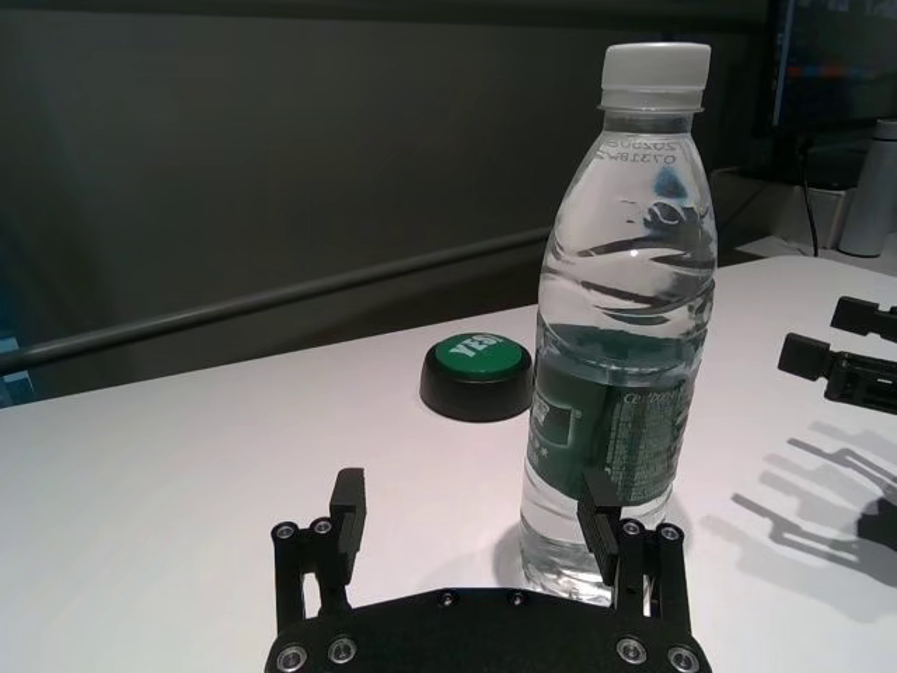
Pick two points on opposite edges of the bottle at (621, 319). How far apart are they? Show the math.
True size: about 5.7 cm
Edges: (538, 311), (707, 328)
Apparent size = sqrt((707 - 538)^2 + (328 - 311)^2) = 170 px
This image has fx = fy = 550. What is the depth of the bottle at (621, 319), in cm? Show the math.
Distance from the camera = focal length * true size / apparent size = 550 * 5.7 / 170 = 18.4 cm
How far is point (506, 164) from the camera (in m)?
0.889
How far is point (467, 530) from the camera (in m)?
0.287
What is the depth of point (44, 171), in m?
0.587
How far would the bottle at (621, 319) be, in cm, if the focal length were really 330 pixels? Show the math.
Distance from the camera = focal length * true size / apparent size = 330 * 5.7 / 170 = 11.1 cm
